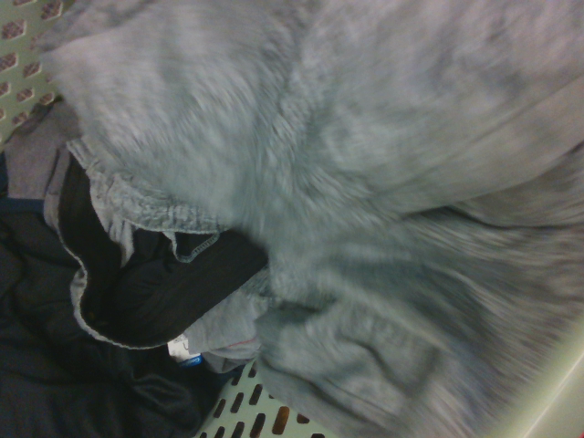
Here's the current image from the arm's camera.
**Question:** What is the distance between the camera and the spot at pixel [30, 318]? No need to be exact.
**Answer:** 0.52 m

**Question:** What depth does the camera see the spot at pixel [45, 327] at? No need to be exact.
**Answer:** 0.52 m

**Question:** Can you estimate how far the spot at pixel [42, 259] is from the spot at pixel [88, 340]? No need to be exact.
**Answer:** 0.09 m

**Question:** If I drew a straight line from the spot at pixel [25, 380] to the spot at pixel [30, 318], how long would it be? No need to be exact.
**Answer:** 0.06 m

**Question:** How far apart are the spot at pixel [45, 327] and the spot at pixel [24, 246] in real space, point to point? No need to be exact.
**Answer:** 0.08 m

